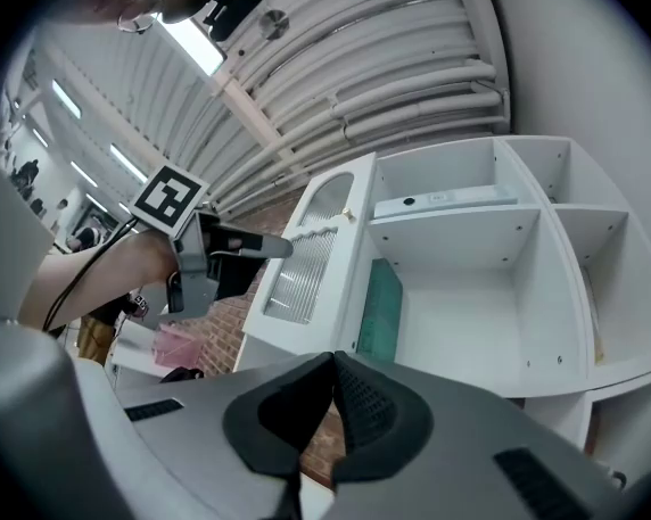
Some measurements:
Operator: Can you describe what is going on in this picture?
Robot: A wide-angle view past a dark gripper shows a white cabinet with open compartments and a door standing ajar. On the left, an arm is working a second gripper-like device near the door. Behind them is a room with long ceiling lights, exposed pipes and people in the background.
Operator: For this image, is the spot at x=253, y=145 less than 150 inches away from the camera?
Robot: Yes
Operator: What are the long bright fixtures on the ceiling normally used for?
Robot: Lighting the room
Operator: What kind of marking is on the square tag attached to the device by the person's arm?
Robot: A black-and-white blocky code pattern
